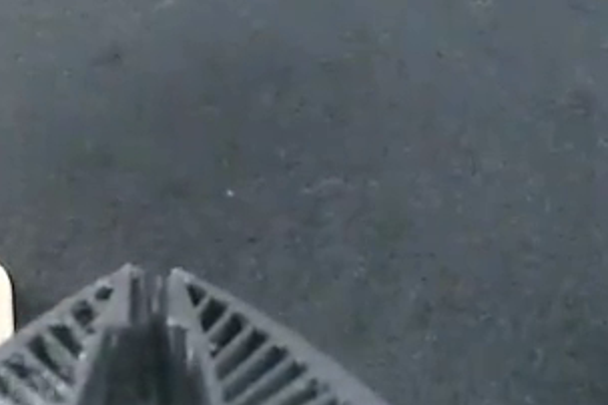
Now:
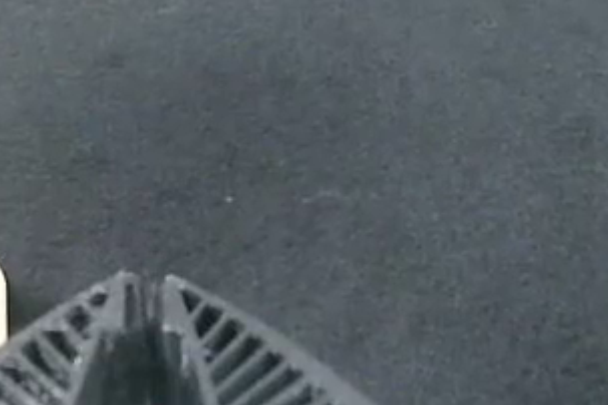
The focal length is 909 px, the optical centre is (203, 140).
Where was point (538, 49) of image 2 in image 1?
[536, 27]
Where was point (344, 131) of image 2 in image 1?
[343, 118]
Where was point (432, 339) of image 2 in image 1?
[437, 325]
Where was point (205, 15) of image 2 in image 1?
[201, 7]
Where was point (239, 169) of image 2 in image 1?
[240, 161]
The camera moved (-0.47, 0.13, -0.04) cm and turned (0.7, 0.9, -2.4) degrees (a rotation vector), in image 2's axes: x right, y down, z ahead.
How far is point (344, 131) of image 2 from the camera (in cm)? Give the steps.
Match in image 1: (343, 118)
Lens distortion: small
With the camera's turn undone = (343, 118) rotated by (-0.7, -0.9, 2.4) degrees = (329, 135)
Parallax in x = 329 - 344 = -15 px
Pixels from centre = 329 - 203 = 126 px
Depth = (focal length * move right - pixels from centre * move ahead) / parallax = (909 * (-0.47) - 126 * (-0.04)) / (-15) = (-427.23 - (-5.04)) / (-15) = -422.19 / (-15) = 28.1 cm
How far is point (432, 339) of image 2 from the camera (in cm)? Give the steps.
Match in image 1: (437, 325)
Lens distortion: small
With the camera's turn undone = (437, 325) rotated by (-0.7, -0.9, 2.4) degrees = (414, 345)
Parallax in x = 414 - 432 = -18 px
Pixels from centre = 414 - 203 = 211 px
Depth = (focal length * move right - pixels from centre * move ahead) / parallax = (909 * (-0.47) - 211 * (-0.04)) / (-18) = (-427.23 - (-8.44)) / (-18) = -418.79 / (-18) = 23.3 cm
